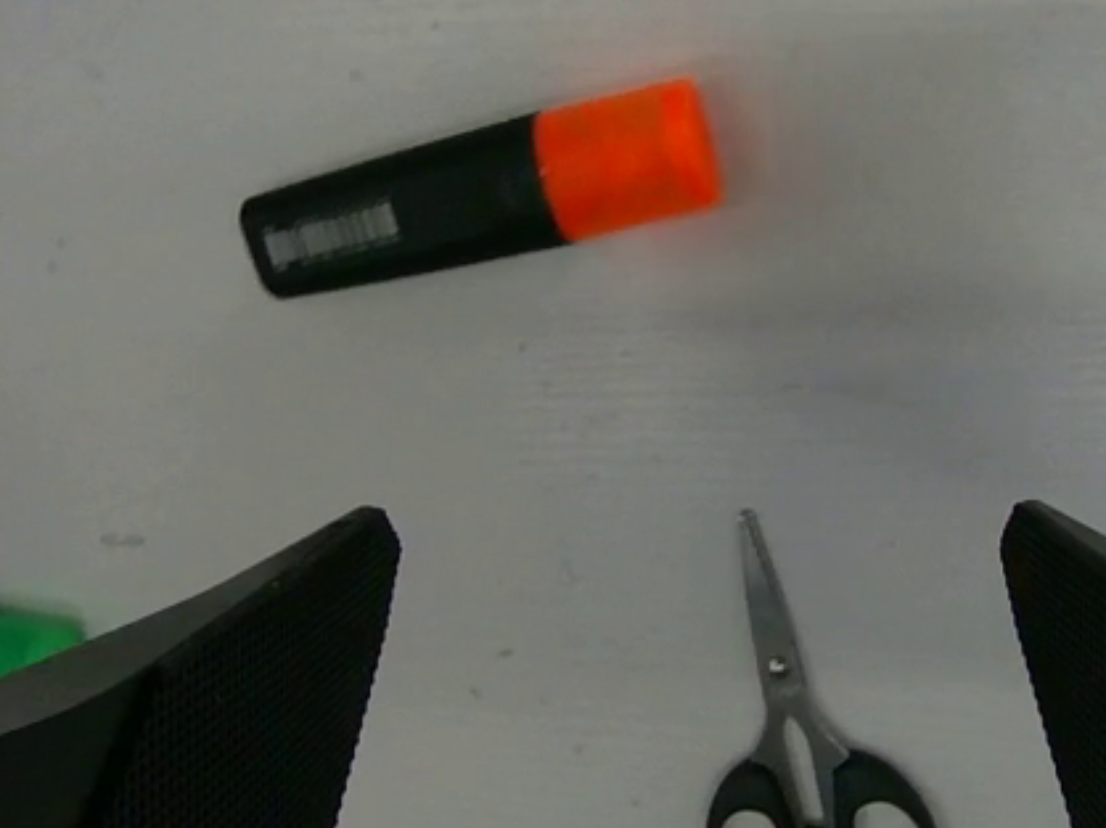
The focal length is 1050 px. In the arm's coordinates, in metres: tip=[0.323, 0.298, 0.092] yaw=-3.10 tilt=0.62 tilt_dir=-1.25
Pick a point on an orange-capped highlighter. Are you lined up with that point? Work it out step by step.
Orange-capped highlighter: at (485, 189)
Spot straight below the gripper: (776, 364)
Gap right in the image ≈ -0.057 m
Gap up in the image ≈ 0.038 m
Image right, in the arm's axes = (cos(yaw), sin(yaw)) = (cos(-3.10), sin(-3.10)) = (-0.999, -0.042)
Image up, in the arm's axes = (-sin(yaw), cos(yaw)) = (0.042, -0.999)
Move = gap right × image right + gap up × image up = -0.057 × (-0.999, -0.042) + 0.038 × (0.042, -0.999) = (0.059, -0.036) m
Goal = tip + move = (0.323, 0.298) + (0.059, -0.036) = (0.382, 0.262) m
Distance to move = √(0.059² + (-0.036)²) = 0.069 m
Lined up (within 0.02 m)? 0.069 ≥ 0.02, so no
